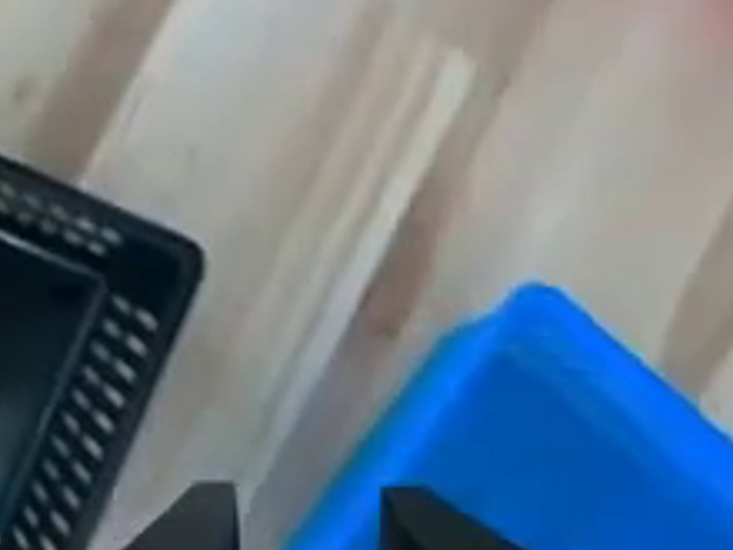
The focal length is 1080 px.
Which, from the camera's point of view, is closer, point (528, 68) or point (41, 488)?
point (41, 488)

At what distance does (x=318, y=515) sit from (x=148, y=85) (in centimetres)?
13.4

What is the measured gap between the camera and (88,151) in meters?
0.301

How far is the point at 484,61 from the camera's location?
1.103ft

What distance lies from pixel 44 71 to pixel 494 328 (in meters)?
0.141

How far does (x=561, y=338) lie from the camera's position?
11.19 inches

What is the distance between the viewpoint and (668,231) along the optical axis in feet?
1.178

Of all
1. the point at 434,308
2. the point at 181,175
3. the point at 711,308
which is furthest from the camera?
the point at 711,308

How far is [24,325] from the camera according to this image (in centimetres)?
29.4

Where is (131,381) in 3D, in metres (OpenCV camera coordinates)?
(-0.058, 0.026, 0.258)

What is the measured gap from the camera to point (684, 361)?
36.4 cm

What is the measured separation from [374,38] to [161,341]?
12.0 cm

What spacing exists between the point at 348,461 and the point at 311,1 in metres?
0.136

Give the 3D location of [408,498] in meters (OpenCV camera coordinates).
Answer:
(0.004, 0.021, 0.102)

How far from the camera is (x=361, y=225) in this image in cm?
32.7

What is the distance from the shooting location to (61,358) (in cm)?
29.8

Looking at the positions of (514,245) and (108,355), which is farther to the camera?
(514,245)

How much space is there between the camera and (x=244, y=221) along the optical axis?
31.6 cm

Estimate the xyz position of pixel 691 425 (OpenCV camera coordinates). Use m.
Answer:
(0.084, 0.040, 0.292)

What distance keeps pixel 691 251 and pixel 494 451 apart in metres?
0.092

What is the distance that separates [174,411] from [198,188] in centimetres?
6.5

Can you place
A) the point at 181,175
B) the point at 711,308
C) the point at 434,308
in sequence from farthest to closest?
the point at 711,308 → the point at 434,308 → the point at 181,175

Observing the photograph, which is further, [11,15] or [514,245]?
[514,245]
